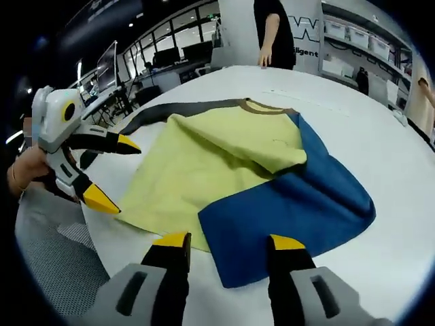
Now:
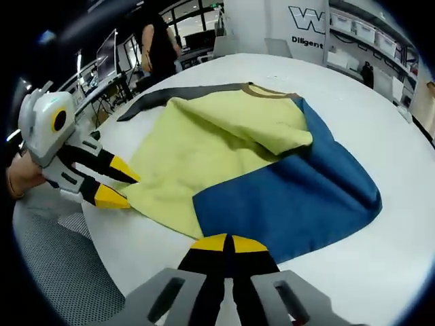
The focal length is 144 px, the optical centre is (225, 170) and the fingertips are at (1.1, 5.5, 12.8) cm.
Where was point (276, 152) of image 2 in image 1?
[272, 171]
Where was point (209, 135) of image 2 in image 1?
[209, 154]
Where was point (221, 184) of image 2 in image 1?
[223, 199]
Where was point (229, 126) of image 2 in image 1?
[227, 146]
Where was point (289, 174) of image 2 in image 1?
[285, 190]
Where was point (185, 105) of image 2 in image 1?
[184, 122]
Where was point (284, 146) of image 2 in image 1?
[280, 165]
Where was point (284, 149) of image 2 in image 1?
[280, 167]
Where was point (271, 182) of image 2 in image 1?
[269, 197]
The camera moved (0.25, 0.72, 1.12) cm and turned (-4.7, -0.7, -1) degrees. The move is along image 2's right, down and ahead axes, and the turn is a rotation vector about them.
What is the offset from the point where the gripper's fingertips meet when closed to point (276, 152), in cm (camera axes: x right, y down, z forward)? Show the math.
Same point in image 1: (272, 171)
Lens distortion: small
Corrected for the turn = (272, 171) rotated by (4.7, 0.7, 1) degrees = (274, 160)
Parallax in y = 160 - 152 = 8 px, too small to triangulate
Estimated depth ≈ 14.9 cm
Right of the camera ≈ 5.5 cm
Down from the camera ≈ -1.9 cm
Offset = (right, down, depth) - fingertips = (5.5, -1.9, 14.9) - (1.1, 5.5, 12.8) = (4.4, -7.4, 2.1) cm
Would closing now pinch that exact spot? no
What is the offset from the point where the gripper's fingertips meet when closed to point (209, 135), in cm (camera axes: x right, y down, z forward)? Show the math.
Same point in image 1: (209, 154)
Lens distortion: small
Corrected for the turn = (209, 154) rotated by (4.7, 0.7, 1) degrees = (211, 142)
Parallax in y = 142 - 135 = 7 px, too small to triangulate
Estimated depth ≈ 20.4 cm
Right of the camera = (x - centre x) * depth / focal length = (209 - 225) * 20.4 / 144 = -2.3 cm
Down from the camera = (y - centre y) * depth / focal length = (135 - 170) * 20.4 / 144 = -5.0 cm
Offset = (right, down, depth) - fingertips = (-2.3, -5.0, 20.4) - (1.1, 5.5, 12.8) = (-3.4, -10.5, 7.6) cm
Would closing now pinch that exact spot? no
